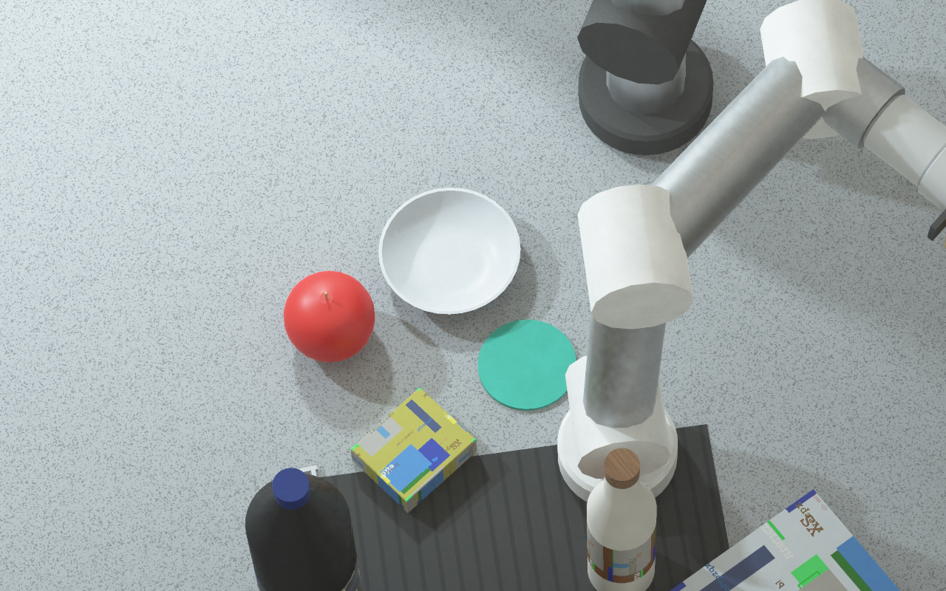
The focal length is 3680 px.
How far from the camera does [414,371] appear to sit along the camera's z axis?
3370 millimetres

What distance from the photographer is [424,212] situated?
3426 mm

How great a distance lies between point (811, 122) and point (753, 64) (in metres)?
0.458

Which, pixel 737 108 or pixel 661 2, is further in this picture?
pixel 661 2

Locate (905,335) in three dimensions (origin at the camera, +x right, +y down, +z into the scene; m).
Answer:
(0.396, 0.037, 3.370)

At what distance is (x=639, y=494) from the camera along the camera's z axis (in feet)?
10.214

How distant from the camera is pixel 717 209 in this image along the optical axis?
2.983 meters

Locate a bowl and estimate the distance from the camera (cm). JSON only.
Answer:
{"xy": [449, 250], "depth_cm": 341.9}

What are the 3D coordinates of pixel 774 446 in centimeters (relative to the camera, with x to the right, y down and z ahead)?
(27.2, 13.7, 332.5)

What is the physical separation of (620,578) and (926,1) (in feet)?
2.245

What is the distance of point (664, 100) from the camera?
3426mm

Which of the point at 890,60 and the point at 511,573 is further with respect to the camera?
the point at 890,60

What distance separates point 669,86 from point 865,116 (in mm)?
395

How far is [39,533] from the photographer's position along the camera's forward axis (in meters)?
3.311

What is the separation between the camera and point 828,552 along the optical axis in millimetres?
3257

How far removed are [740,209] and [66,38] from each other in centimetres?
67.1

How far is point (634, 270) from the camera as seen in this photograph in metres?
2.920
